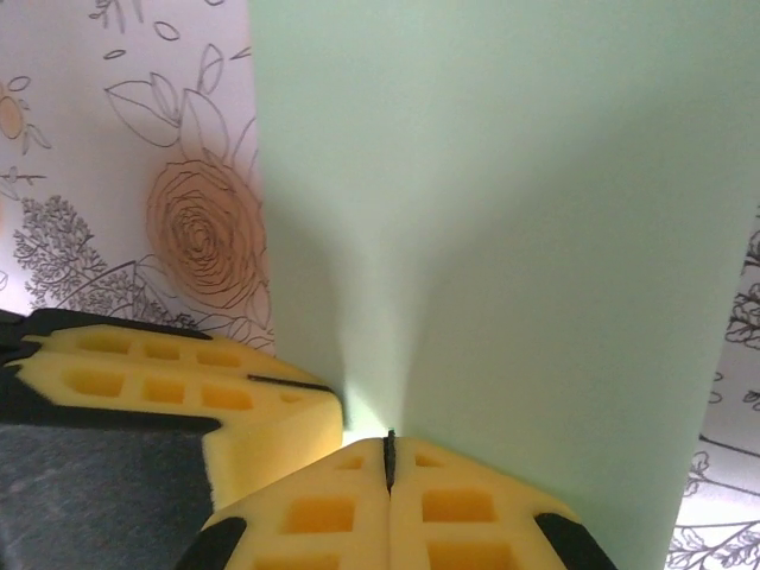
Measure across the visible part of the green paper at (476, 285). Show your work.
Actual size ≈ 9.1 cm
Opposite edges: (272, 285), (734, 285)
Size in the image = 734 − 272 = 462 px
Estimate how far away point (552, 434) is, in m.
0.09
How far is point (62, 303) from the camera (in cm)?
15.5
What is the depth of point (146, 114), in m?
0.11
